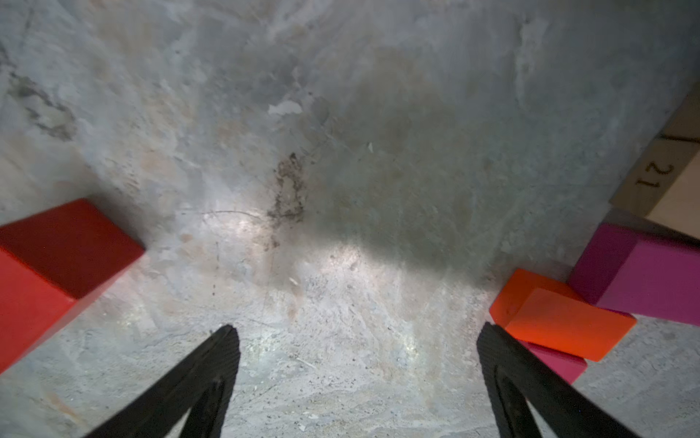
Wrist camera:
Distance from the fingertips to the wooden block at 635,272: 11.2 centimetres.
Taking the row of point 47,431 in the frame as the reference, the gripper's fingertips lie above it.
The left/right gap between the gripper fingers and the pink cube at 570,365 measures 9.9 centimetres right.
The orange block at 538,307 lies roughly 7.8 centimetres from the fingertips.
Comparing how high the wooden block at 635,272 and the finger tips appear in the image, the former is higher.
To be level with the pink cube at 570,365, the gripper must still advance 1.2 centimetres.
